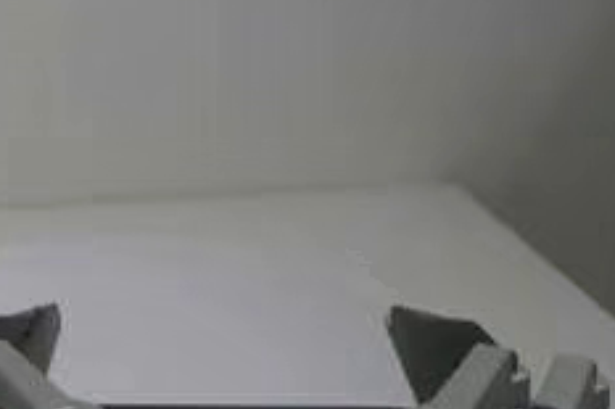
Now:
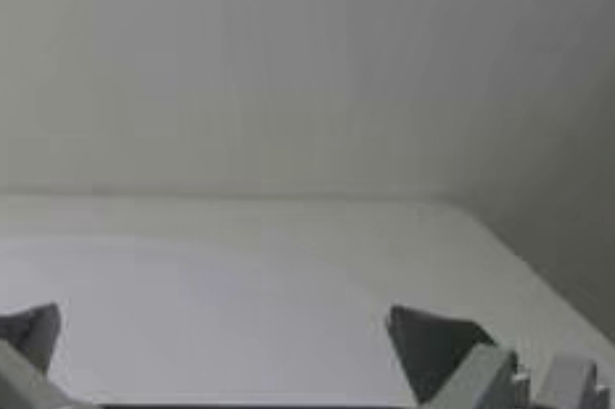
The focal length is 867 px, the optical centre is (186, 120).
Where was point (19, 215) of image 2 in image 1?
[22, 227]
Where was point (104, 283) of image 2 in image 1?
[99, 283]
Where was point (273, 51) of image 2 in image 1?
[254, 48]
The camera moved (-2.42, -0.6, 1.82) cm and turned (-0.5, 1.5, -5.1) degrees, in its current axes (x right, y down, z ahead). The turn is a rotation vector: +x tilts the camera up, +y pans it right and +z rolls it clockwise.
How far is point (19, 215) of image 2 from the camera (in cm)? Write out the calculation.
Match in image 1: (22, 227)
Lens distortion: small
With the camera's turn undone = (22, 227) rotated by (0.5, -1.5, 5.1) degrees = (-10, 204)
Disparity in x = -10 - 19 = -29 px
Pixels from centre = -10 - 186 = -196 px
Depth = (focal length * move right - pixels from centre * move ahead) / disparity = (867 * (-2.42) - (-196) * 1.82) / (-29) = (-2098.14 - (-356.72)) / (-29) = -1741.42 / (-29) = 60.0 cm
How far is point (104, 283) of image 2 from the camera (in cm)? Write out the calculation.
Match in image 1: (99, 283)
Lens distortion: small
With the camera's turn undone = (99, 283) rotated by (0.5, -1.5, 5.1) degrees = (62, 266)
Disparity in x = 62 - 104 = -42 px
Pixels from centre = 62 - 186 = -124 px
Depth = (focal length * move right - pixels from centre * move ahead) / disparity = (867 * (-2.42) - (-124) * 1.82) / (-42) = (-2098.14 - (-225.68)) / (-42) = -1872.46 / (-42) = 44.6 cm
